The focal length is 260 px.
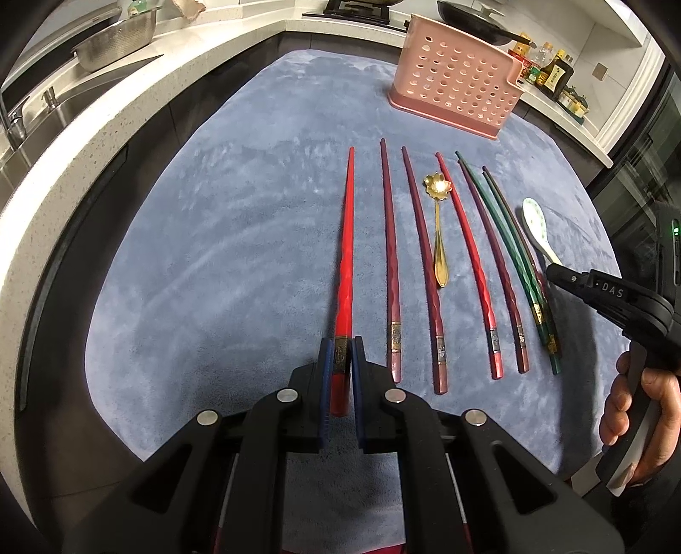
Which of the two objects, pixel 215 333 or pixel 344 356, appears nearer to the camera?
pixel 344 356

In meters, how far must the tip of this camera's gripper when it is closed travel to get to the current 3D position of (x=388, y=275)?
0.073

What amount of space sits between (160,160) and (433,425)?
1.317ft

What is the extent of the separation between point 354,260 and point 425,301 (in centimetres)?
6.0

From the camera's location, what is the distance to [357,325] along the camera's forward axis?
0.167 meters

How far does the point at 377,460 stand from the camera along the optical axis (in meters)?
0.130

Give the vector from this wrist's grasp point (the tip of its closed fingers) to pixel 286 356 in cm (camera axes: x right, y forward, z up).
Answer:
(-3.3, 2.1, -1.4)

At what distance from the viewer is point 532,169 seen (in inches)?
12.50

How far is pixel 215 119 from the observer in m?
0.248

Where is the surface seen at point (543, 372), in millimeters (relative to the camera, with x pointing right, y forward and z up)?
(179, 169, -85)

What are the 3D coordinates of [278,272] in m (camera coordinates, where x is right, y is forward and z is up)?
(-0.043, 0.175, 0.002)

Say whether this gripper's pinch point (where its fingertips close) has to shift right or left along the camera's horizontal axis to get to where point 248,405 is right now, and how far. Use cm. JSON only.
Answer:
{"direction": "left", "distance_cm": 5.5}

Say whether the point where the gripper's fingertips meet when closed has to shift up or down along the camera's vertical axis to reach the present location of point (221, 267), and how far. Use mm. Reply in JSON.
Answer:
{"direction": "up", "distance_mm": 41}

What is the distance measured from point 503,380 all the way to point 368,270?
0.451 feet

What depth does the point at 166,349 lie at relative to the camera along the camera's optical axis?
0.139 meters

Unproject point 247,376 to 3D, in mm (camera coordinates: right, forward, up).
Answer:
(-56, 143, -60)

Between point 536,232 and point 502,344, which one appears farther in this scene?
point 536,232

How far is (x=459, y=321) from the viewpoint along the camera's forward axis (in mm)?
179

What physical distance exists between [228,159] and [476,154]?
0.998 ft

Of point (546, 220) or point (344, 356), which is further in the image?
point (546, 220)

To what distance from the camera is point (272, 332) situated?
15.7 centimetres

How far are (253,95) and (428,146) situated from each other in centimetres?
24.2

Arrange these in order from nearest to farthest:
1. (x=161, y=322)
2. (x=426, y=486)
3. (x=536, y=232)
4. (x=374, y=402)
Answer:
(x=426, y=486), (x=374, y=402), (x=161, y=322), (x=536, y=232)

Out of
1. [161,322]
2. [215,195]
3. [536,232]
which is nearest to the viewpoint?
[161,322]

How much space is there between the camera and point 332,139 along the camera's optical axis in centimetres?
24.9

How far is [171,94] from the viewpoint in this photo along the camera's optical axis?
8.71 inches

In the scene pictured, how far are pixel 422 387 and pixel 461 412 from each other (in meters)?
0.037
